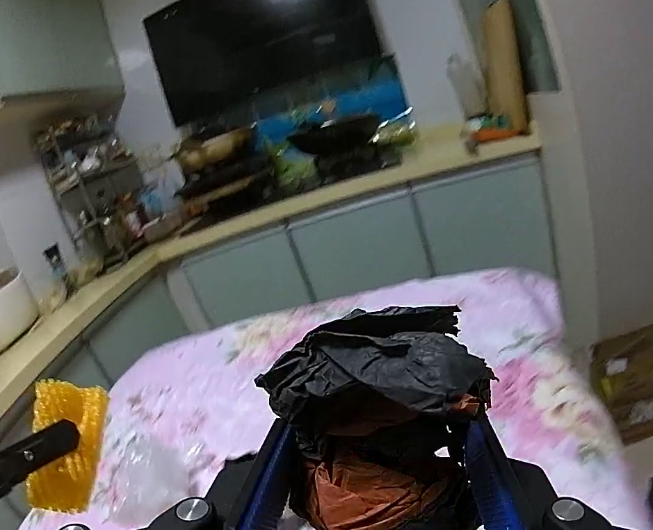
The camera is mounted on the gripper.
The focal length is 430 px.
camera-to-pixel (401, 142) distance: 1597 mm
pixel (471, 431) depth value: 101 mm
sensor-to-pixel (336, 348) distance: 109 mm
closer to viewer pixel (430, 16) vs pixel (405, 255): pixel (405, 255)
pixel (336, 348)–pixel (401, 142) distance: 1594 mm
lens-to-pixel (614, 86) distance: 739 mm
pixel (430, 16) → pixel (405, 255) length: 1006 mm
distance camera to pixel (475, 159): 1094 mm
